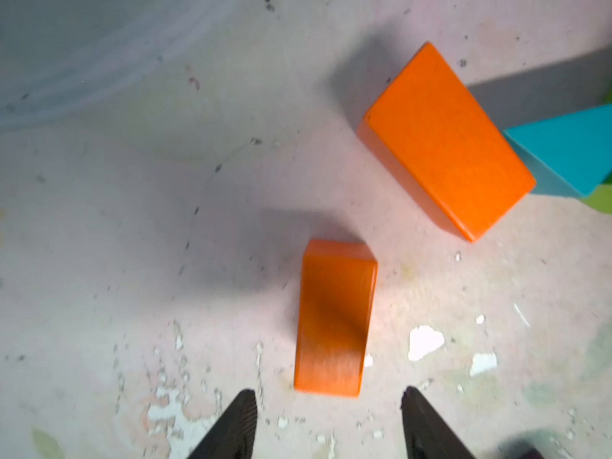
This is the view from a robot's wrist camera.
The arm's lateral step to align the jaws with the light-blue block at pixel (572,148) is 82 millimetres to the right.
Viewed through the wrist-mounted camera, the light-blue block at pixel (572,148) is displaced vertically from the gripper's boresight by 75 millimetres up.
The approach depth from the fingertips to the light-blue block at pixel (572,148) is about 29 millimetres.
